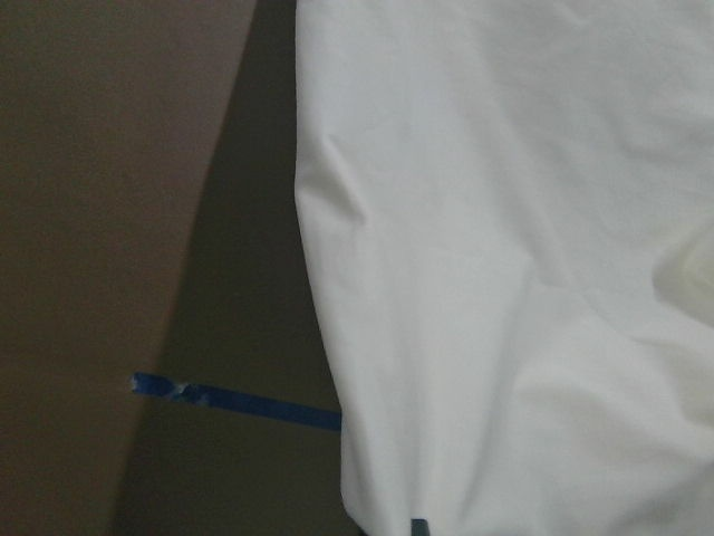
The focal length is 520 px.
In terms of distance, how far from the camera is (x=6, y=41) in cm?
22.0

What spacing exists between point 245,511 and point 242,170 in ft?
0.562

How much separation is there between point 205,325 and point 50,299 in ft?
0.224

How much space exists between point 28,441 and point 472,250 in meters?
0.226

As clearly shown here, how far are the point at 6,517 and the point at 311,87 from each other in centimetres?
24.1

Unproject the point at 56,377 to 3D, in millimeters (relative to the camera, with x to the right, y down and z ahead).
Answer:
(-137, 49, 236)

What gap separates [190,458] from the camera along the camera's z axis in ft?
0.834

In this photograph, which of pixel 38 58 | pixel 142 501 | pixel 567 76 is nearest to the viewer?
pixel 38 58

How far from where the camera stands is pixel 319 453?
0.270 meters

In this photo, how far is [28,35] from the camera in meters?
0.222

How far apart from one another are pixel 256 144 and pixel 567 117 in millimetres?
169

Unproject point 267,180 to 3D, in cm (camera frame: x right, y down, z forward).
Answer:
(-4.4, -4.4, 25.2)

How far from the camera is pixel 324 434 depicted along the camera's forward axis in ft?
0.886

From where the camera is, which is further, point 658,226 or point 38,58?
point 658,226

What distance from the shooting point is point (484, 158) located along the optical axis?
0.266m

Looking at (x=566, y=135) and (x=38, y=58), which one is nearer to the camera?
(x=38, y=58)

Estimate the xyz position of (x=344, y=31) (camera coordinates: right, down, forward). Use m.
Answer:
(-0.006, -0.112, 0.243)

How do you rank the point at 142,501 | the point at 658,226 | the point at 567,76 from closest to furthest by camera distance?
the point at 142,501 → the point at 567,76 → the point at 658,226

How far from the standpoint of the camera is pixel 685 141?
11.96 inches

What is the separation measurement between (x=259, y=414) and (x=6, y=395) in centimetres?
11.3

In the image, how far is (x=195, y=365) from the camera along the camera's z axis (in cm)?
25.1

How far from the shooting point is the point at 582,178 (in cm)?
29.0

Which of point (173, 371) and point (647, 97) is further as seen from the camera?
point (647, 97)
